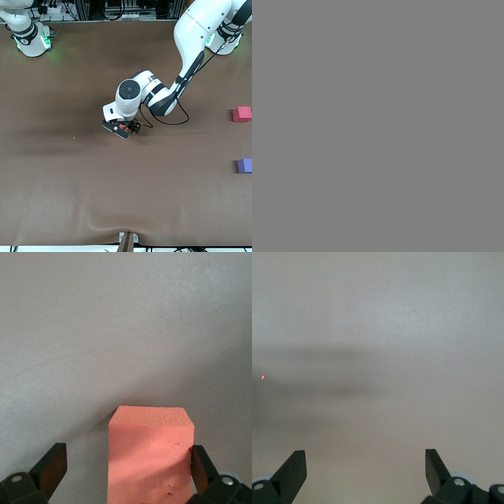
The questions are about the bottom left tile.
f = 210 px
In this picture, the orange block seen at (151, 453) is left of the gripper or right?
Right

